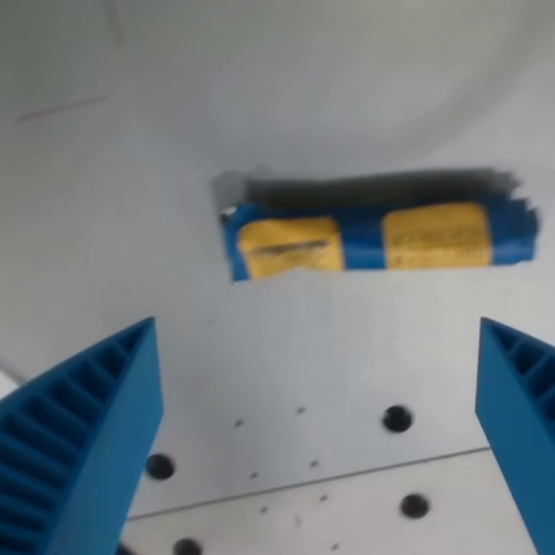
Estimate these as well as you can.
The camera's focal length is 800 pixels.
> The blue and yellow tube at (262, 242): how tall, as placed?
~38 millimeters
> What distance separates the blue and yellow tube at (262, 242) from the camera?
~385 millimeters
